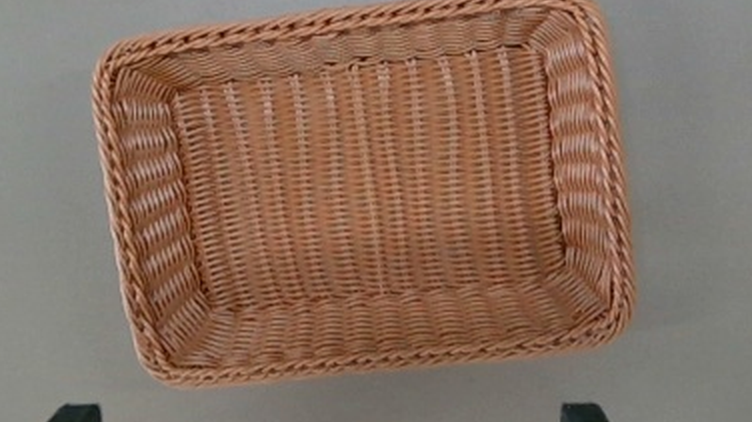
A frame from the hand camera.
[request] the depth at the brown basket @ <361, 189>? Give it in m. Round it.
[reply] 0.57 meters
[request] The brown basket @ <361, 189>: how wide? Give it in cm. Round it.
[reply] 34 centimeters
